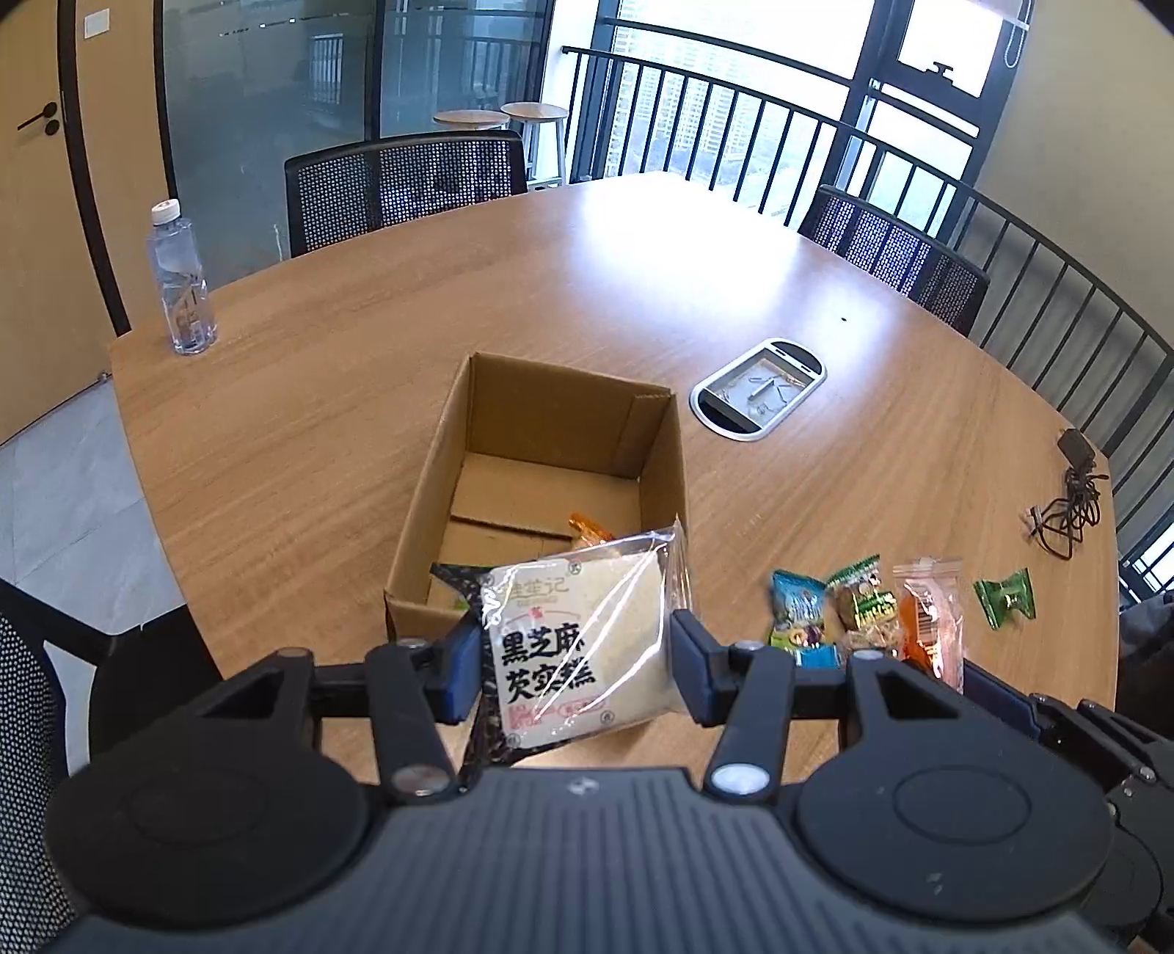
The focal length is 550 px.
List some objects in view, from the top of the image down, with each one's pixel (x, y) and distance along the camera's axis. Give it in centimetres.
round stool: [532, 115], 174.1 cm
round stool: [461, 119], 157.5 cm
black mesh chair: [337, 194], 75.5 cm
clear plastic water bottle: [177, 268], 41.1 cm
black mesh chair: [938, 279], 92.2 cm
cardboard box: [517, 448], 42.8 cm
orange snack package: [588, 533], 36.2 cm
green snack bag: [852, 585], 38.7 cm
green snack bag: [998, 599], 40.6 cm
orange snack package: [930, 616], 17.0 cm
blue snack bag: [797, 626], 36.6 cm

